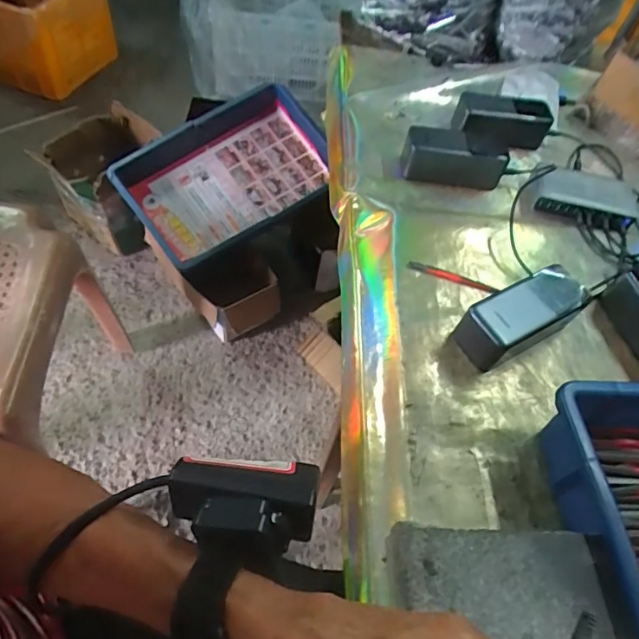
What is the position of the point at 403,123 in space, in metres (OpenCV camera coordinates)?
(0.121, -0.285, 0.711)

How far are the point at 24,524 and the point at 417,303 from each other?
1.274 ft

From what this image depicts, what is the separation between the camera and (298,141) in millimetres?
1089

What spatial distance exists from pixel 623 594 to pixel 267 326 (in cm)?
89.4

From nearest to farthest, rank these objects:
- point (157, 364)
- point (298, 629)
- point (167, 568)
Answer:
point (298, 629) → point (167, 568) → point (157, 364)

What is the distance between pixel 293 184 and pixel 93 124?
46.0 centimetres

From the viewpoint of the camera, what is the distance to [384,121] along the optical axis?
0.706 metres

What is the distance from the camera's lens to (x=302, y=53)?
1.352 meters

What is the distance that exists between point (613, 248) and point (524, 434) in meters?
0.288

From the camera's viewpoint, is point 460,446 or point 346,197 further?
point 346,197

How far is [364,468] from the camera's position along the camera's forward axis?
1.425ft

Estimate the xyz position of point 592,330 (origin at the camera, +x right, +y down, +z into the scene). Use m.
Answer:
(0.289, 0.011, 0.517)

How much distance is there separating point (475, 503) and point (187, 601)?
28.1 centimetres

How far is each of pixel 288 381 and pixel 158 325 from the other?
0.316m

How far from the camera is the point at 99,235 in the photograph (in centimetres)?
112.2

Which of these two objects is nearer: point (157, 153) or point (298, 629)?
point (298, 629)

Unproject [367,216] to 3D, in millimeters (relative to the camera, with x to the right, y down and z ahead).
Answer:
(58, -124, 593)

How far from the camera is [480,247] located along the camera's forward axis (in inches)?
22.30

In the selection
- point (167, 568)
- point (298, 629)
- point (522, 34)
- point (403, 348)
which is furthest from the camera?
point (522, 34)

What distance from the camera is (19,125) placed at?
134.0cm

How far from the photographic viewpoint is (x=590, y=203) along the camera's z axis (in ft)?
2.028

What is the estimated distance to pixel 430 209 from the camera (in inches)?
24.38

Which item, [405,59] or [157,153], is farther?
[157,153]
